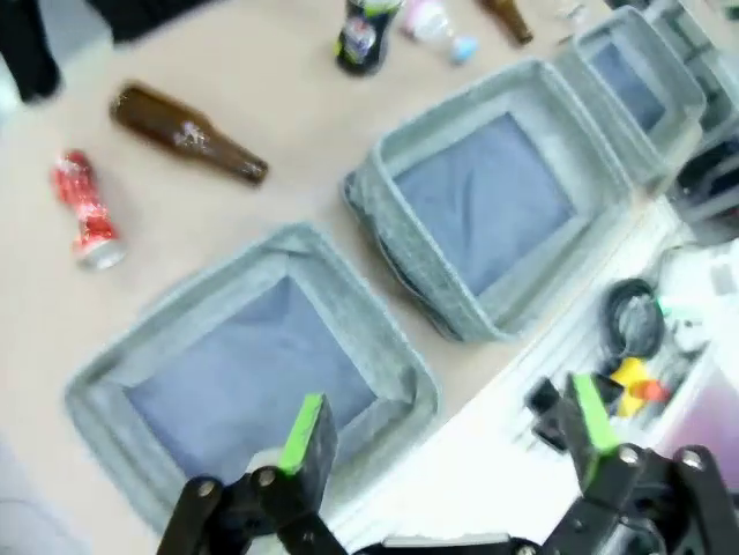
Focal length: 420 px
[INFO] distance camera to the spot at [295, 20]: 18.6 inches.
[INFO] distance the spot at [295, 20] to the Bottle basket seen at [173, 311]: 15.8 inches.
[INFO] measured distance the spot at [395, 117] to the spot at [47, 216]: 16.7 inches.
